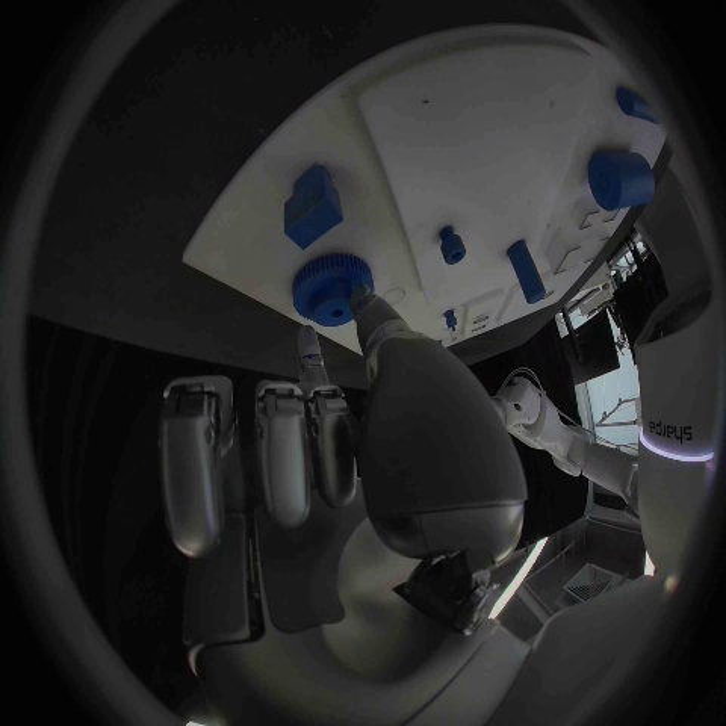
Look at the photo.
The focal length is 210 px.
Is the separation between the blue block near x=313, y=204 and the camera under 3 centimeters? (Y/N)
N
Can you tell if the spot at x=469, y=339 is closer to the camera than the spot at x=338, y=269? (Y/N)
N
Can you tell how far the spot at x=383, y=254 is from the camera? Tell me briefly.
13.2 centimeters.
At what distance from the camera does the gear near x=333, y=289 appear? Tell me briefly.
12.7 centimeters or so.
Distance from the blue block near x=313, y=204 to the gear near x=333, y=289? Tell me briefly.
Straight line: 6.3 centimeters.
